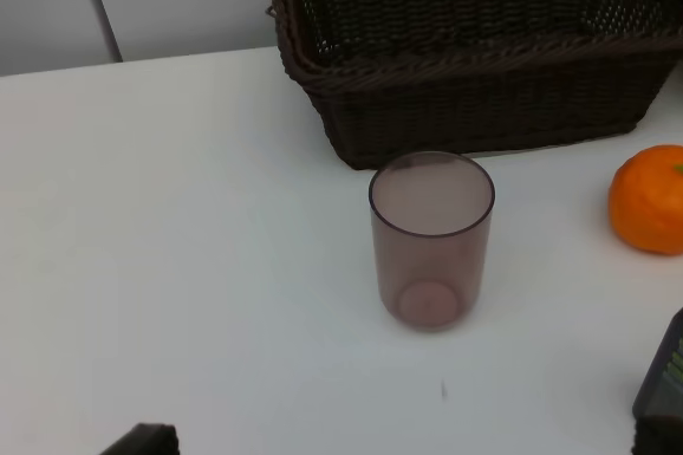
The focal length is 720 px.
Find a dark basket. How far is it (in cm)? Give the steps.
Pixel: (408, 65)
Edge pixels: (290, 74), (668, 74)
Apparent size = 668 - 290 = 378 px
Actual size ~ 26.7 cm
Depth = focal length * actual size / apparent size = 720 * 26.7 / 378 = 50.9 cm
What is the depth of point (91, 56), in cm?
69.9
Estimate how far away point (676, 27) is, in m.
0.530
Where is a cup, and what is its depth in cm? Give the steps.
Pixel: (431, 197)
Edge pixels: (431, 153), (431, 329)
Apparent size = 329 - 153 = 176 px
Actual size ~ 10.9 cm
Depth = focal length * actual size / apparent size = 720 * 10.9 / 176 = 44.6 cm
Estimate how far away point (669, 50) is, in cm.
48.7
